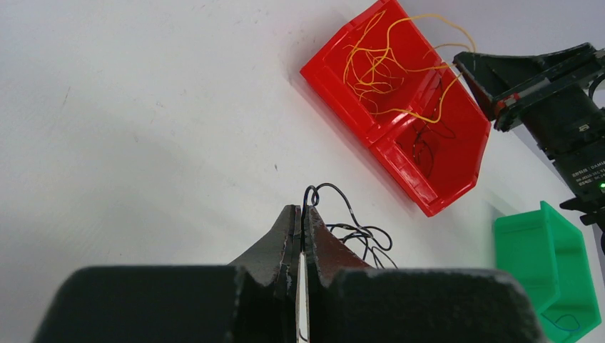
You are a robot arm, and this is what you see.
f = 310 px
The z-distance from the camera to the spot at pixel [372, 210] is 37.5 cm.
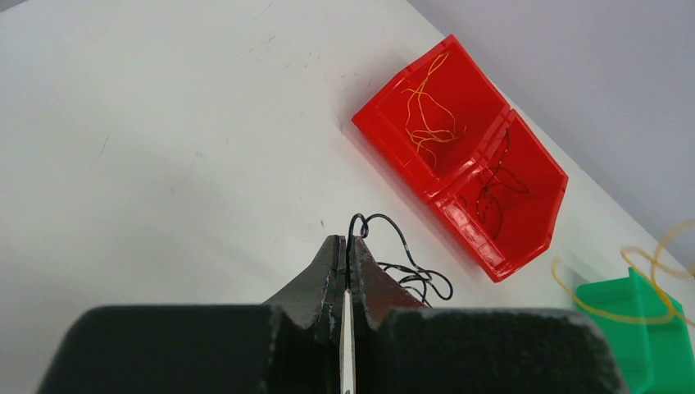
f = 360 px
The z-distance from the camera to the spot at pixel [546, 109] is 63.3 cm.
